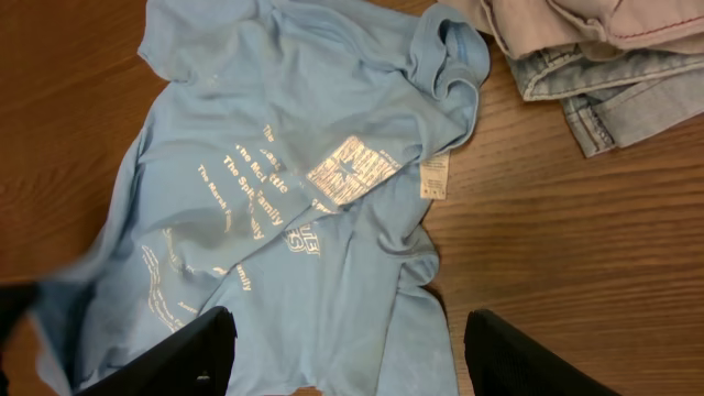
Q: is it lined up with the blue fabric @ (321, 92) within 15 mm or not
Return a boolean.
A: false
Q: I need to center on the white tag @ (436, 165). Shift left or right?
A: right
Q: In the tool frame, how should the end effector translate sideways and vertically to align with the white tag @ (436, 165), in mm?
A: right 69 / down 25
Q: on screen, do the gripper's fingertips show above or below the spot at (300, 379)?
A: above
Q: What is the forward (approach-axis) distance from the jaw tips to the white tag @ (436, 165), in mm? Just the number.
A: 200
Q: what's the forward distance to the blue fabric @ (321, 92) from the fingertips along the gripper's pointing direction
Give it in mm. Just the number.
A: 252
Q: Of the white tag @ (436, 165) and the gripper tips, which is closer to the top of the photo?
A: the white tag @ (436, 165)
